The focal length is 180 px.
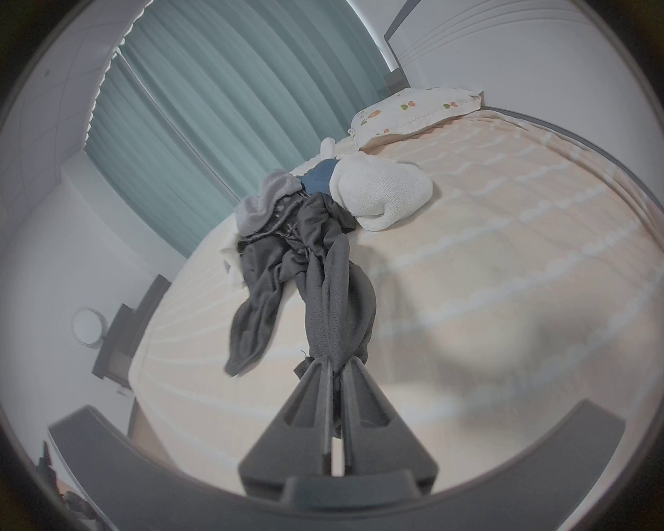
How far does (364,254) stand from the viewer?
24.6cm

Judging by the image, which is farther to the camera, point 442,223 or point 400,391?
point 442,223

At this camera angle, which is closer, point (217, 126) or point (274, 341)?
point (274, 341)

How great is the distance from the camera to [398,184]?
215mm

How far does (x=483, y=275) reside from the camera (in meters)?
0.138

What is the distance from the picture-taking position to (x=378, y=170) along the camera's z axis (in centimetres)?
22.2

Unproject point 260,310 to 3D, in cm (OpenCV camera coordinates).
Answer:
(-10.6, 6.7, 25.5)

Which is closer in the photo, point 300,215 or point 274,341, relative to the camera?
point 274,341

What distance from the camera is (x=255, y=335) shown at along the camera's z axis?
24.2 centimetres

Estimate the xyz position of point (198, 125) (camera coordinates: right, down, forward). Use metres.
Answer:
(-1.164, -1.223, 1.082)

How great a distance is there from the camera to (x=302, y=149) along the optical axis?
4.272 feet

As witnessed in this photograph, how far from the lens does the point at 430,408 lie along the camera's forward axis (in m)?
0.101

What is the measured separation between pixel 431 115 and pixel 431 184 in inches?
15.23

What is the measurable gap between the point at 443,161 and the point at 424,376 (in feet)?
1.173

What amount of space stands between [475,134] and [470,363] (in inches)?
18.72

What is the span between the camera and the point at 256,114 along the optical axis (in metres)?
1.079

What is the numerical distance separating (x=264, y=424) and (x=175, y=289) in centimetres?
117.3

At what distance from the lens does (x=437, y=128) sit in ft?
1.293

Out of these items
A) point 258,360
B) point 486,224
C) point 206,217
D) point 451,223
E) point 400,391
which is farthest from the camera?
point 206,217

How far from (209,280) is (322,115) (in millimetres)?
1344

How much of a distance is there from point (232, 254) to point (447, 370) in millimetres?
385

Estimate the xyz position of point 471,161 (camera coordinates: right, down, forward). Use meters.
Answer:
(0.249, -0.184, 0.241)

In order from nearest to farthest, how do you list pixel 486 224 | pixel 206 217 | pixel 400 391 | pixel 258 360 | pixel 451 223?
1. pixel 400 391
2. pixel 486 224
3. pixel 451 223
4. pixel 258 360
5. pixel 206 217
